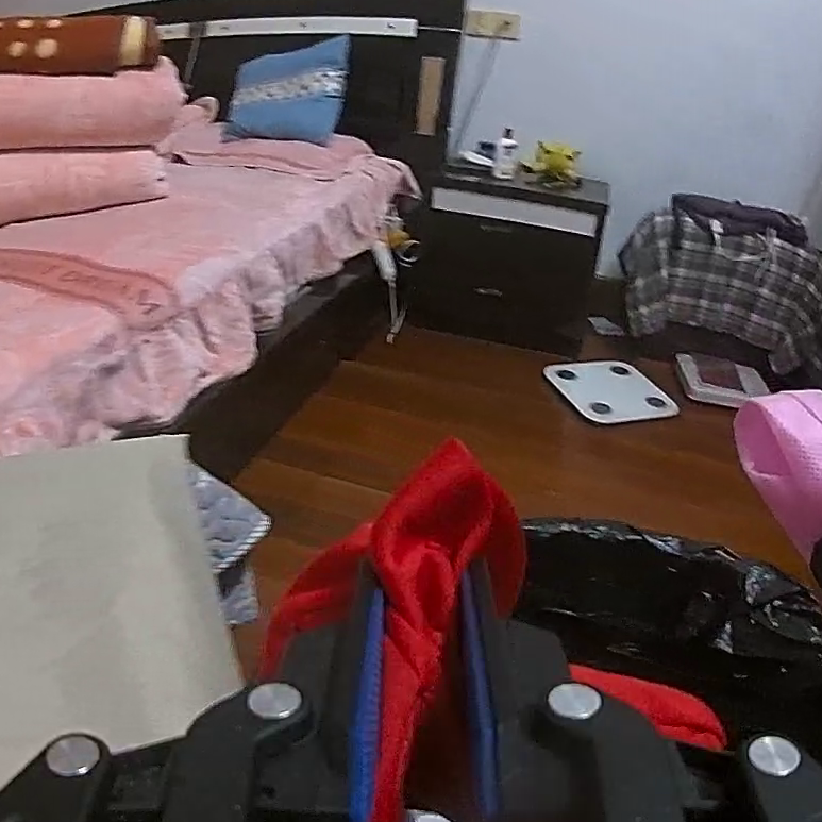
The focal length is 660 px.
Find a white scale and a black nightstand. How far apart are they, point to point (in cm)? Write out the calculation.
White scale: at (615, 390), depth ≈ 167.4 cm
Black nightstand: at (514, 255), depth ≈ 174.3 cm
Offset in the image plane ≈ 45.3 cm
Depth offset = 174.3 − 167.4 = 6.9 cm
Straight-line distance = √(offset in the image plane² + depth offset²) = √(45.3² + 6.9²) = 45.8 cm
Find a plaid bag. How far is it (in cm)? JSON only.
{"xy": [726, 277], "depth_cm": 168.4}
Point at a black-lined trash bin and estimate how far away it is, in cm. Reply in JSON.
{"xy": [716, 585], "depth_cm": 36.3}
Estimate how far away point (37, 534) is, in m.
0.38
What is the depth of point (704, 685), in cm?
35.2
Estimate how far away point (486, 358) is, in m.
1.79
